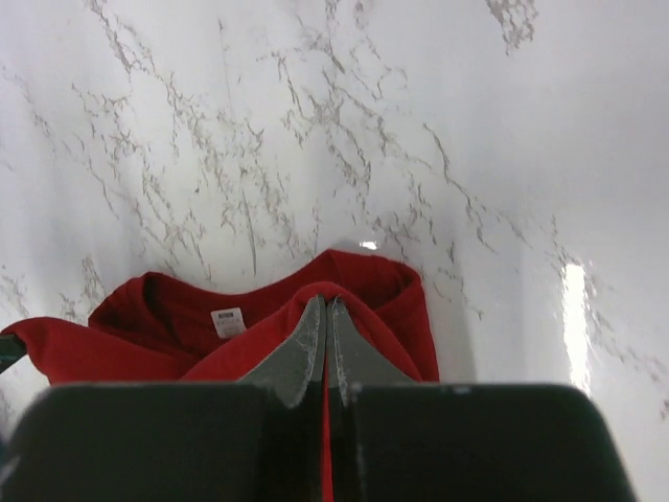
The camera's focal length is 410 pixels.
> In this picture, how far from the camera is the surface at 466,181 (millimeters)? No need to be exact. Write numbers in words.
one hundred ninety-three millimetres
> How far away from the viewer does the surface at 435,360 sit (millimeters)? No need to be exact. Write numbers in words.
two hundred nine millimetres
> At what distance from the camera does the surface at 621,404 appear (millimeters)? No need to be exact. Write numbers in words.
one hundred eighty-three millimetres
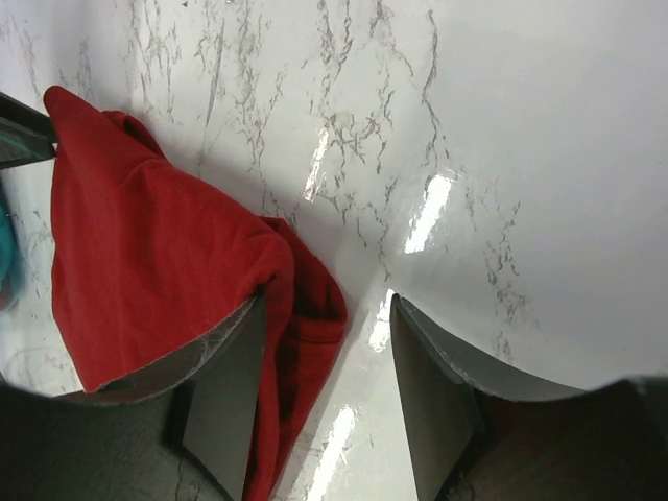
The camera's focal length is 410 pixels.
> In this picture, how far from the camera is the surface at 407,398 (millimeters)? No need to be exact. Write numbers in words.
one hundred twenty-one millimetres
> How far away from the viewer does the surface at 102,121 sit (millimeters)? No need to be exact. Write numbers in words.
two hundred forty-six millimetres
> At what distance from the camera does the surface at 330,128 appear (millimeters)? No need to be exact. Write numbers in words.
one hundred seventy-one millimetres
